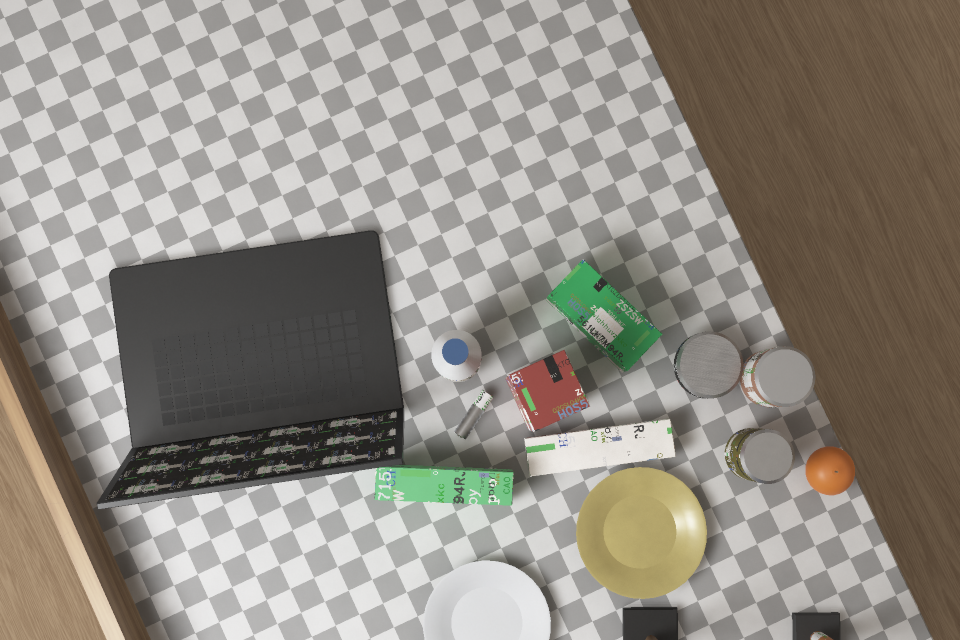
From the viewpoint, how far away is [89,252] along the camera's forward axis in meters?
1.92

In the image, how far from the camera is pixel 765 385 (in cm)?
180.5

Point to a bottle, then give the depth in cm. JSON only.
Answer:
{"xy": [456, 355], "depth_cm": 168.5}

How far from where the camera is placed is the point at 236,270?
1911 millimetres

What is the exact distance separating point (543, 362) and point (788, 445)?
0.33 meters

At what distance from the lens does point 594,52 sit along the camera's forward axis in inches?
76.43

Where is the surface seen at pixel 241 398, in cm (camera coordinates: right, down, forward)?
(-30.4, 10.0, 190.0)

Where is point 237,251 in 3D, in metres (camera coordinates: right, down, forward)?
(-0.312, -0.088, 1.913)

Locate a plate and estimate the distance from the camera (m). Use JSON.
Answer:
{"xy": [641, 533], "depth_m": 1.899}

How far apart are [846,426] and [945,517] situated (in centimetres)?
22.9

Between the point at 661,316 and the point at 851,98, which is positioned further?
the point at 851,98

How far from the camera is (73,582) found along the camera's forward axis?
2.55 m

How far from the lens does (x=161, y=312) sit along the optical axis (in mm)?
1908

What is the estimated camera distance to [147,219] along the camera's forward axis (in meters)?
1.93

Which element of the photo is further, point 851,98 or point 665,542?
point 851,98

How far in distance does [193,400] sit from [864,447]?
1.23 metres

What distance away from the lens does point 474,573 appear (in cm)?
188.4

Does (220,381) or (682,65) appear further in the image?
(682,65)

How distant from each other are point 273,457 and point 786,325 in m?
1.13
